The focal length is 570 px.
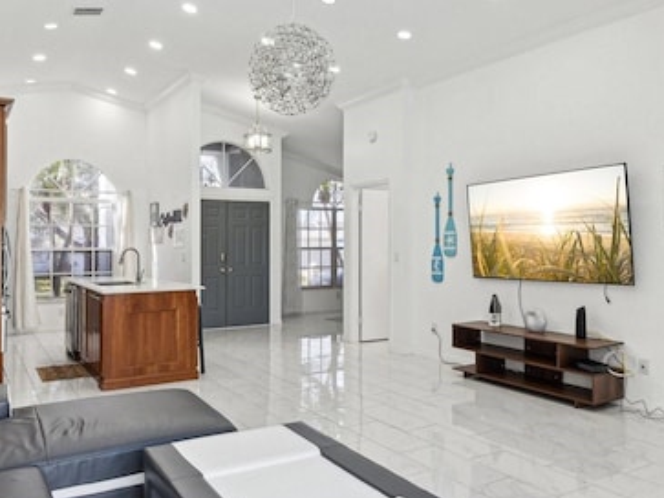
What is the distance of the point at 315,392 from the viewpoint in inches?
200

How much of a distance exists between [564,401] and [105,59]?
6.87m

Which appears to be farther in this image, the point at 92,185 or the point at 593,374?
the point at 92,185

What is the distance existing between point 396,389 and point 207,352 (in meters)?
2.85

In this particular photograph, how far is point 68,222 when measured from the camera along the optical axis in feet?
29.6

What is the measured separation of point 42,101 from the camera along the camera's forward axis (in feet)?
29.0

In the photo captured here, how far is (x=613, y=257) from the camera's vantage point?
15.8ft

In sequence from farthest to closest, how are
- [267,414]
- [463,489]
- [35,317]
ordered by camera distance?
[35,317] → [267,414] → [463,489]

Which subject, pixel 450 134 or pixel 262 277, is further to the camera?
pixel 262 277

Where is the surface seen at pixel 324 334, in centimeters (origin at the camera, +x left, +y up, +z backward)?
(13, -127, -849)

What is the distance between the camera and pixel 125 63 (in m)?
7.73

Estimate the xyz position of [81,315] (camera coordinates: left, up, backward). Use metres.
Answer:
(2.78, -0.74, -6.14)

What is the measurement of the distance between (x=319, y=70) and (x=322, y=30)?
110 inches

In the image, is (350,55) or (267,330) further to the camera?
(267,330)

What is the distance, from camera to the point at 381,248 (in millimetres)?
8105

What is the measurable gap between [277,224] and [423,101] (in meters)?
3.66

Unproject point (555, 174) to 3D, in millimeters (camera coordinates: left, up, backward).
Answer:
(-1945, 646, -5237)

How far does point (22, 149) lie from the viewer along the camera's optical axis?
8.64 metres

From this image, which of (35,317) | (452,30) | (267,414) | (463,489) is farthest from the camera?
(35,317)

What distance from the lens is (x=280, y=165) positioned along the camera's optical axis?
9.90 metres

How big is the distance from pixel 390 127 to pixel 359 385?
3.34m

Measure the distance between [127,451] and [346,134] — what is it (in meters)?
6.19

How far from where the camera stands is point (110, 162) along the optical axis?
9.29m
